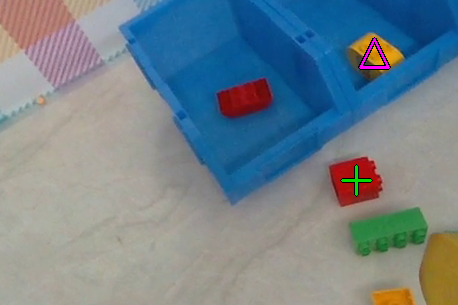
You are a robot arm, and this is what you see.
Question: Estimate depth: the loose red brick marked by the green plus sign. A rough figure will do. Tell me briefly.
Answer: Approximately 0.44 metres.

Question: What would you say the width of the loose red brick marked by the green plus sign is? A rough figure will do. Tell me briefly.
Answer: Close to 0.04 metres.

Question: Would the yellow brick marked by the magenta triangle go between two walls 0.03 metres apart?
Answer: Nope

